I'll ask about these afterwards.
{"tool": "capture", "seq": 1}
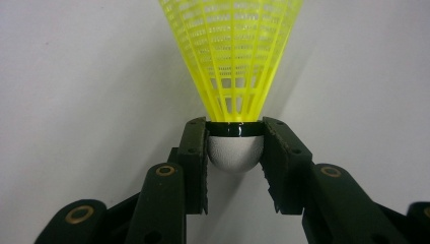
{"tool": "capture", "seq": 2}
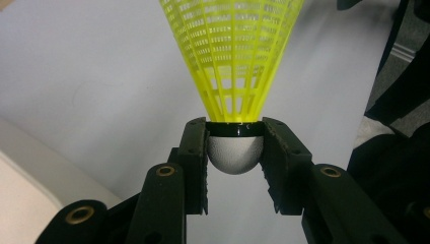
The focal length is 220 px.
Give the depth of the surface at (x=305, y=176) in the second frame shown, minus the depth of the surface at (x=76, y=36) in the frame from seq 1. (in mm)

-76 millimeters.

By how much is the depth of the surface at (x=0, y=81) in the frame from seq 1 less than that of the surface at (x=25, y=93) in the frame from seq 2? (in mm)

137 millimeters.

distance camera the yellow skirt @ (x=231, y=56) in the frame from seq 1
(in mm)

74 millimeters.

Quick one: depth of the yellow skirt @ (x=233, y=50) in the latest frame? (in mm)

73 millimeters.

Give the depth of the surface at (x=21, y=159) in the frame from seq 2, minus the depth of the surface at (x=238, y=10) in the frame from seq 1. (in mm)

166 millimeters.

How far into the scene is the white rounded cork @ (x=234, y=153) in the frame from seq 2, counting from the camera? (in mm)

89 millimeters.

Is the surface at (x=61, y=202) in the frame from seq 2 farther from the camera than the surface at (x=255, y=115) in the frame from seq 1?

Yes.

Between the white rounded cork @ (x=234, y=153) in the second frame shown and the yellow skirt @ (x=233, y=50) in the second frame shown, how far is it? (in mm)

40 millimeters.

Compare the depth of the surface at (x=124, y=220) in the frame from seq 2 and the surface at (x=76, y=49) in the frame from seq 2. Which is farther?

The surface at (x=76, y=49) in the frame from seq 2.

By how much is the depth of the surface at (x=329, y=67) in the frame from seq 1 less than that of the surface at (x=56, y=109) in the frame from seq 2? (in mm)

121 millimeters.

